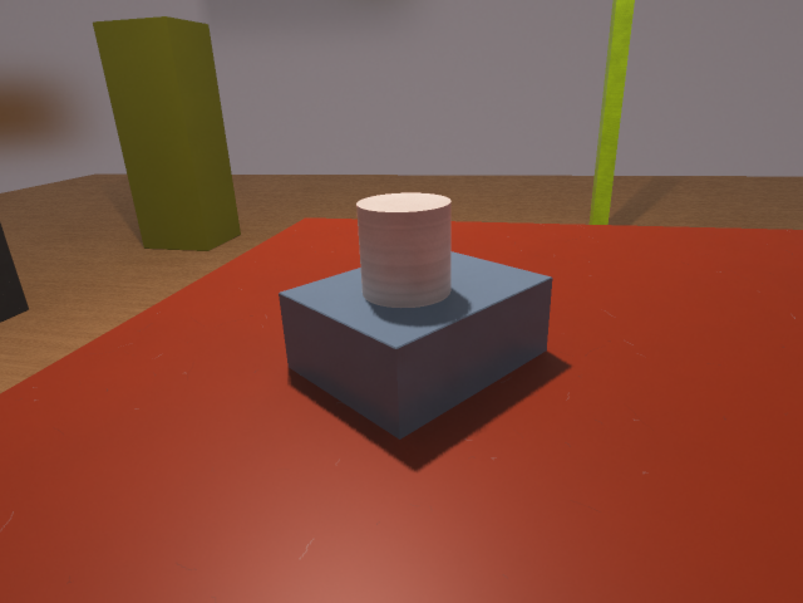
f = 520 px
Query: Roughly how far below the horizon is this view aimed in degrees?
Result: 22
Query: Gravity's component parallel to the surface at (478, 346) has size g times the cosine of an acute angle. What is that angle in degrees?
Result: 0
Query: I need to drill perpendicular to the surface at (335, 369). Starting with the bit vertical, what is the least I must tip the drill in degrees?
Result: 90
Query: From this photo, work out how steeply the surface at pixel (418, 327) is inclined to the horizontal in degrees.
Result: 0
